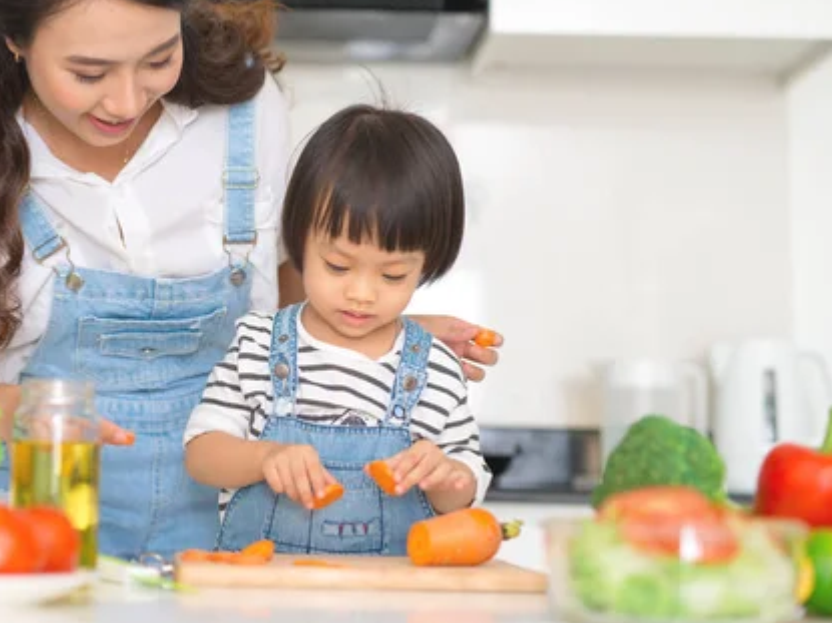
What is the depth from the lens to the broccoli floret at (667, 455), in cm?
112.6
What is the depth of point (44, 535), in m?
0.947
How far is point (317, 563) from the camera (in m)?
1.173
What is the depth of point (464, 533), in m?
1.218
